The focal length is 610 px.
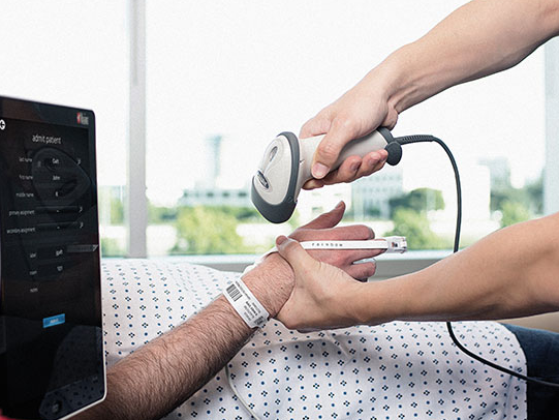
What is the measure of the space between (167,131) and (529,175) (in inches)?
59.8

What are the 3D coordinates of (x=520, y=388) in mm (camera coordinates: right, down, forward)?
(479, 354, 1237)

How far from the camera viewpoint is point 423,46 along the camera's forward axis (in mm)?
996

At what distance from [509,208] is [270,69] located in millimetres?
1182

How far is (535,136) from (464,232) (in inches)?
19.6

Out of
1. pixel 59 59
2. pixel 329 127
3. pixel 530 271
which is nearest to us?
pixel 530 271

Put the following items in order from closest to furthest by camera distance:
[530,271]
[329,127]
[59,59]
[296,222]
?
1. [530,271]
2. [329,127]
3. [59,59]
4. [296,222]

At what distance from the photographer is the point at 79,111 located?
2.31ft

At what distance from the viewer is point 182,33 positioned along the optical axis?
2219mm

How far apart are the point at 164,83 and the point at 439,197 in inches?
47.1

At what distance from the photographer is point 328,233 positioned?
3.70ft

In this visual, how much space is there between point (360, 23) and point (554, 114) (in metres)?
0.86

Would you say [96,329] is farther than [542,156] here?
No

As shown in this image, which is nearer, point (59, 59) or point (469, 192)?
point (59, 59)

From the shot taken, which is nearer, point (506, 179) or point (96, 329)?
point (96, 329)

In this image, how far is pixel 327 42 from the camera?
232cm

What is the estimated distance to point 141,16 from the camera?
6.94 ft

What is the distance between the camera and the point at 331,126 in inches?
38.4

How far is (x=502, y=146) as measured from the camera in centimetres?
255

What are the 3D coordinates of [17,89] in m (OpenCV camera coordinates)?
(-0.87, -0.40, 2.01)

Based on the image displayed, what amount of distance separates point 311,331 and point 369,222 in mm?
1524

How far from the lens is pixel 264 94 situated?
7.56ft

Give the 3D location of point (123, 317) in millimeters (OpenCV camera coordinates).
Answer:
(-284, 194, 1115)
